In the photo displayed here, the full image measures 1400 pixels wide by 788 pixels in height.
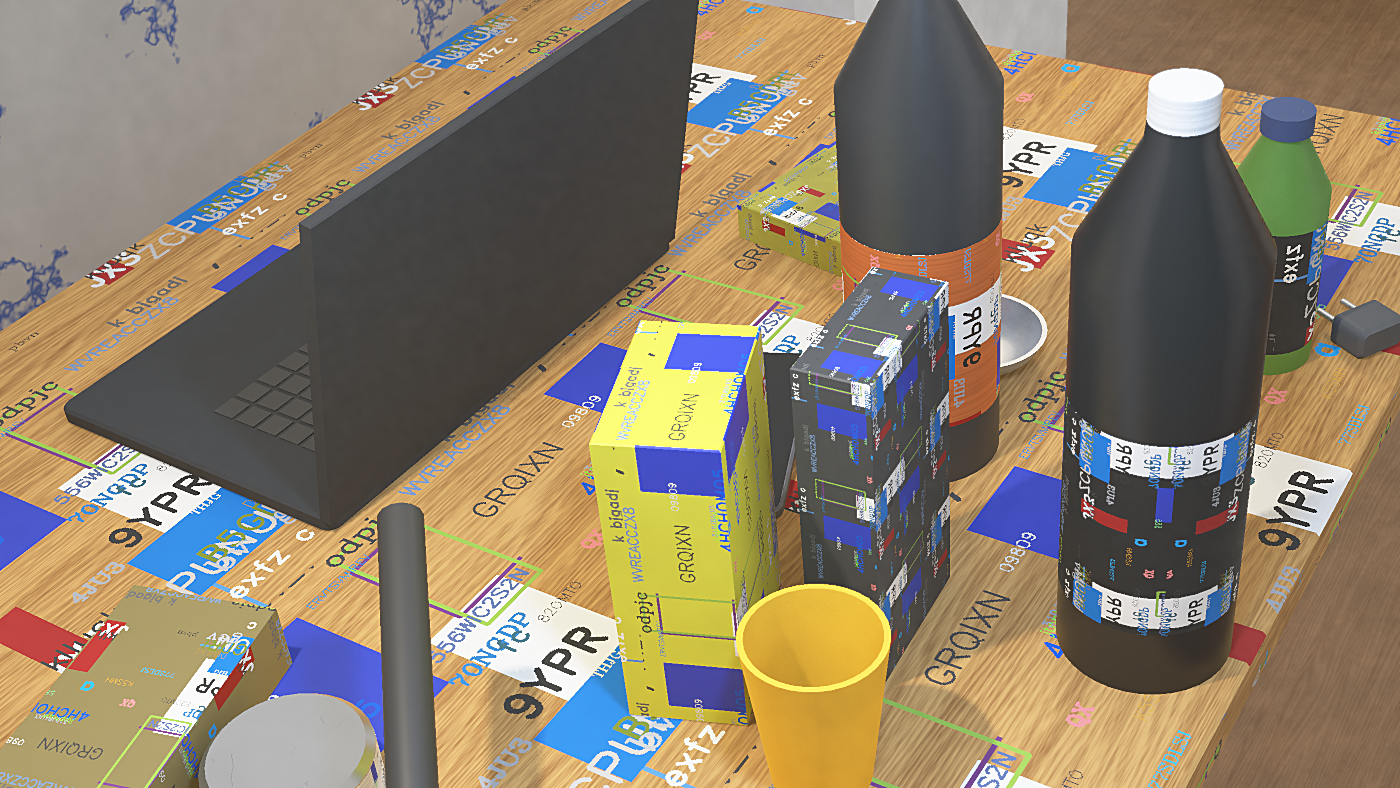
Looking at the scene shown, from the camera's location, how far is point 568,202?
1126 millimetres

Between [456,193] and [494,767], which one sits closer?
[494,767]

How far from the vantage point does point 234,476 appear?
3.595 ft

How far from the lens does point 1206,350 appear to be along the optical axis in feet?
2.580

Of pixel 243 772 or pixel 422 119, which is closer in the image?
pixel 243 772

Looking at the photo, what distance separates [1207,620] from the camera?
2.904 ft

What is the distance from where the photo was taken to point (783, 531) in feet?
3.383

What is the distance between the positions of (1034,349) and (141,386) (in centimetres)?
56.7

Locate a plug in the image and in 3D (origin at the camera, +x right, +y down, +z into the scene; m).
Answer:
[1364,327], at (0.400, -0.040, 1.104)

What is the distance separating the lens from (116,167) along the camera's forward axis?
132.3 centimetres

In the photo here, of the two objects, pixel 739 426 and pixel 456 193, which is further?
pixel 456 193

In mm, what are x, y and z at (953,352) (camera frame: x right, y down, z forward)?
(138, -23, 1001)

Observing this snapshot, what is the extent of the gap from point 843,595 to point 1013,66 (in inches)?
28.80

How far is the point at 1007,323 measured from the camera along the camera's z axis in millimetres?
1162

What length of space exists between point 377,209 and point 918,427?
0.992 ft

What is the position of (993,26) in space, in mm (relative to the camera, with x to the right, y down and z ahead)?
(359, -449, 2245)

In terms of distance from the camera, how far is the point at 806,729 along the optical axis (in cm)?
82.4

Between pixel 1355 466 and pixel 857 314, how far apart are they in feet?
1.161
